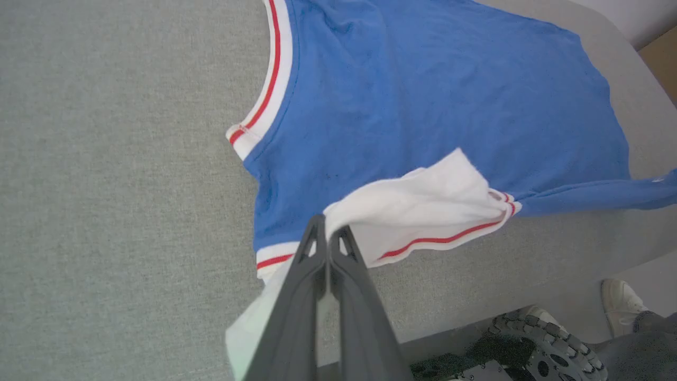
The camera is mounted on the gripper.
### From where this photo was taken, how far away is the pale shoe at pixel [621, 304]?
66.4 cm

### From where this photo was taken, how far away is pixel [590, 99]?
33.7 cm

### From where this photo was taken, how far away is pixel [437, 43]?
28.5 cm

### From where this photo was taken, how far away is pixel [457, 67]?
27.8 cm

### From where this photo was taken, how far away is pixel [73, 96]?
18.4 cm

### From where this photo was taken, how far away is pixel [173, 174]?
18.3 cm

